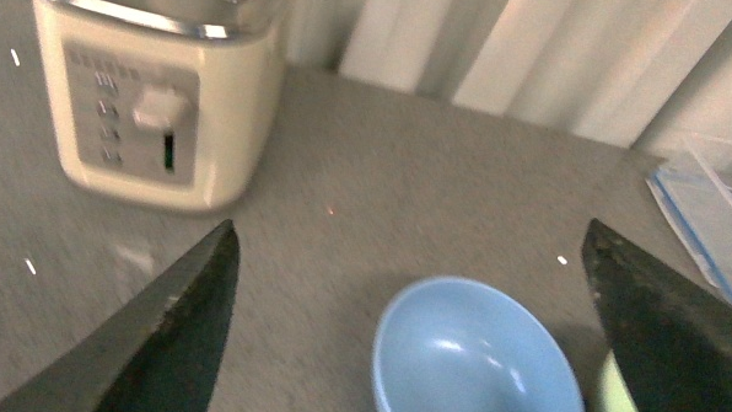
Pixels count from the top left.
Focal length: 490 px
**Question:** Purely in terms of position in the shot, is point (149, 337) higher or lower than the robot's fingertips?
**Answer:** lower

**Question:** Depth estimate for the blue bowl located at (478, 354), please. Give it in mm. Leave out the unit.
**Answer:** 347

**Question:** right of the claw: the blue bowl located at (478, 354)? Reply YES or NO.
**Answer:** YES

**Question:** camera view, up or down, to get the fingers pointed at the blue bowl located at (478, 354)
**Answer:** down

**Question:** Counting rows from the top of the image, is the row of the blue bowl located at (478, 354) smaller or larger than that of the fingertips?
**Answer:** larger

